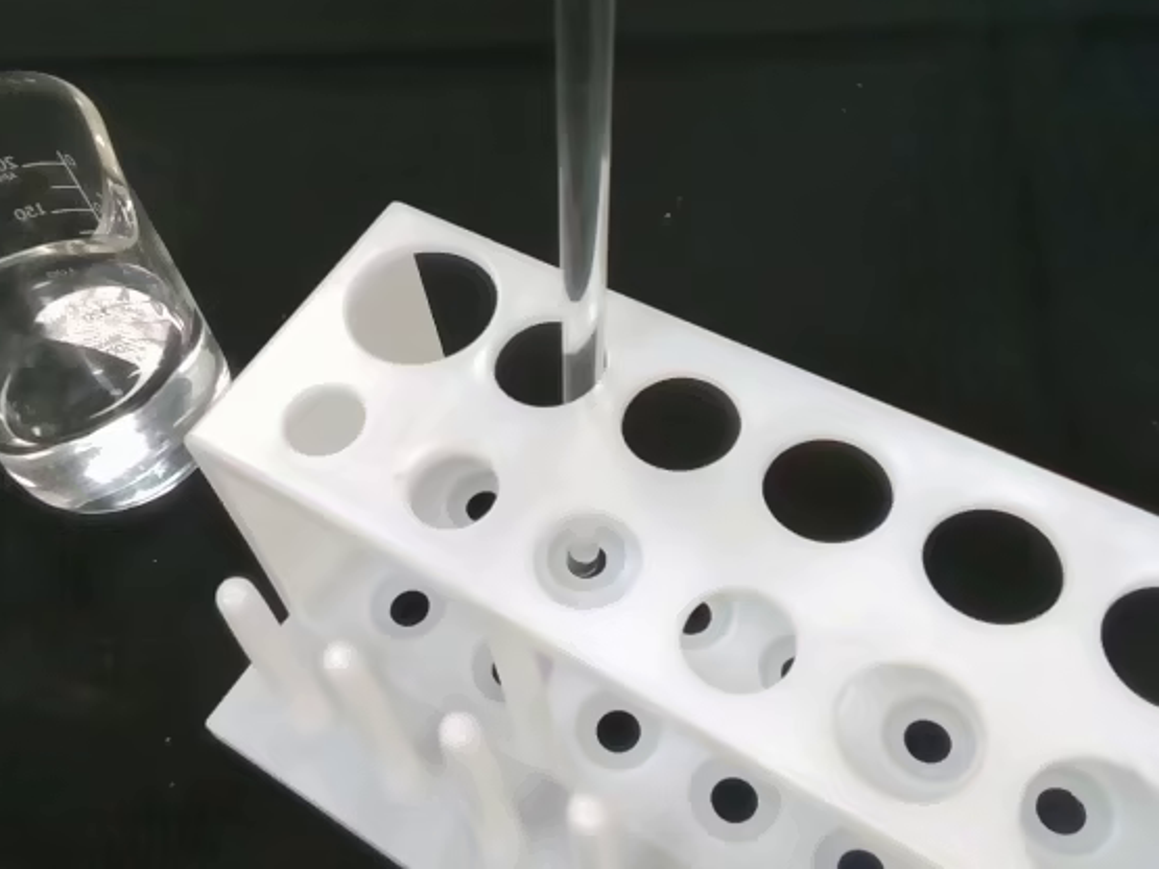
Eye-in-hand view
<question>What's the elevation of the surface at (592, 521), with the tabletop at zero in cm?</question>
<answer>8.6 cm</answer>
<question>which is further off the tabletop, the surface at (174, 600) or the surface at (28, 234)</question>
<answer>the surface at (28, 234)</answer>
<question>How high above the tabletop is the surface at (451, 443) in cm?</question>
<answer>8.9 cm</answer>
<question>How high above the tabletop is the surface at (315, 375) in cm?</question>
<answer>8.9 cm</answer>
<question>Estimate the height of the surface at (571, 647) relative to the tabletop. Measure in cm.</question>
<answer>8.9 cm</answer>
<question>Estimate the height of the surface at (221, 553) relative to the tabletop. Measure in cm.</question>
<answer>0.0 cm</answer>
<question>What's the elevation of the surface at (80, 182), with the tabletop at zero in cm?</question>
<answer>6.4 cm</answer>
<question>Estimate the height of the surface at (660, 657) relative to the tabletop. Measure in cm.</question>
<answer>9.0 cm</answer>
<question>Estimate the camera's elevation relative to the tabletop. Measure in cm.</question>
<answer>28.6 cm</answer>
